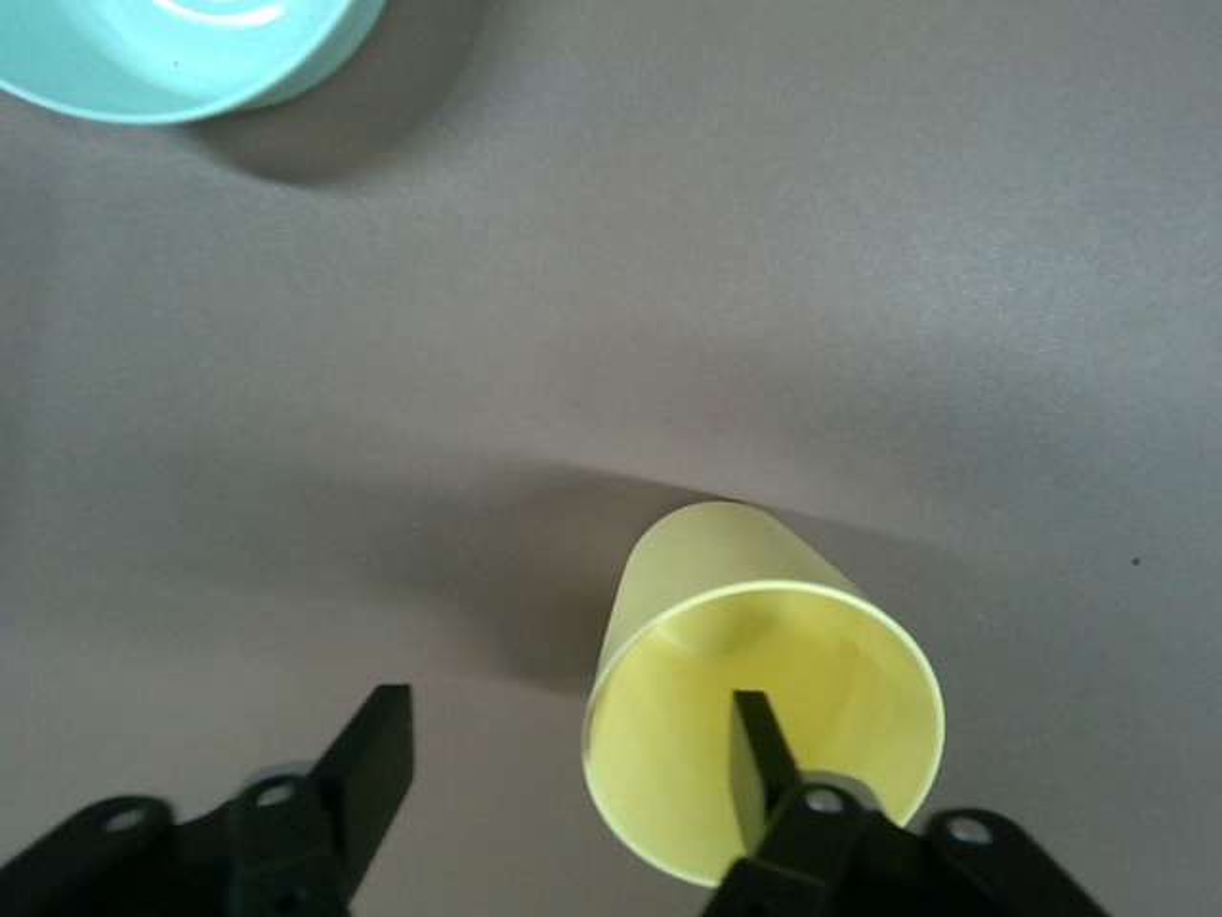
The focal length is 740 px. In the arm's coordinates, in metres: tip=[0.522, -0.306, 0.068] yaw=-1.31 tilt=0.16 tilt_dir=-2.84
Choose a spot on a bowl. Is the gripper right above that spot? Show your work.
Bowl: at (121, 62)
Spot straight below the gripper: (582, 608)
Gap right in the image ≈ -0.111 m
Gap up in the image ≈ 0.157 m
Image right, in the arm's axes = (cos(yaw), sin(yaw)) = (cos(-1.31), sin(-1.31)) = (0.258, -0.966)
Image up, in the arm's axes = (-sin(yaw), cos(yaw)) = (0.966, 0.258)
Move = gap right × image right + gap up × image up = -0.111 × (0.258, -0.966) + 0.157 × (0.966, 0.258) = (0.123, 0.148) m
Goal = tip + move = (0.522, -0.306) + (0.123, 0.148) = (0.645, -0.158) m
Length of the move = √(0.123² + 0.148²) = 0.192 m
Lined up (within 0.02 m)? 0.192 ≥ 0.02, so no
